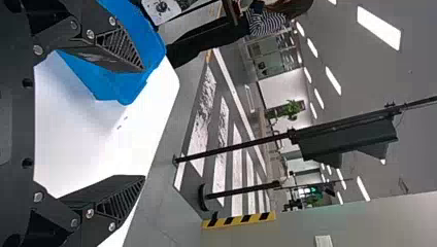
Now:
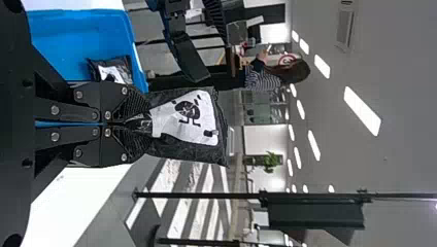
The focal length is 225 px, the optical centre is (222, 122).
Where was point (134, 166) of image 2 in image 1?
[166, 136]
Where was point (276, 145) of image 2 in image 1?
[295, 92]
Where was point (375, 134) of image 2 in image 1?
[397, 48]
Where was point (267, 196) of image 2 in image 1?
[296, 133]
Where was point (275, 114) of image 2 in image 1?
[287, 61]
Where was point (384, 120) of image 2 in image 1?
[405, 31]
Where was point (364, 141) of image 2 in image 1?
[386, 60]
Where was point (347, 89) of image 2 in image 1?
[359, 9]
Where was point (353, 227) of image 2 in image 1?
[386, 141]
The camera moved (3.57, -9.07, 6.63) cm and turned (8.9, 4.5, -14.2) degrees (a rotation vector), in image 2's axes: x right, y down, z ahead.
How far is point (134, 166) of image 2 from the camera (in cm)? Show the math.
Match in image 1: (166, 136)
Lens distortion: small
With the camera's turn undone = (166, 136) rotated by (-8.9, -4.5, 14.2) degrees = (140, 155)
Disparity in y = 155 - 166 = -11 px
Pixels from centre = 155 - 122 = 33 px
Depth = (focal length * move down - pixels from centre * move ahead) / disparity = (225 * (-9.07) - 33 * 6.63) / (-11) = (-2040.75 - 218.79) / (-11) = -2259.54 / (-11) = 205.4 cm
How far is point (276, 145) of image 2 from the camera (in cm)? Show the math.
Match in image 1: (295, 92)
Lens distortion: small
With the camera's turn undone = (295, 92) rotated by (-8.9, -4.5, 14.2) degrees = (277, 143)
Disparity in y = 143 - 145 = -2 px, too small to triangulate
Depth by eye: about 665.6 cm
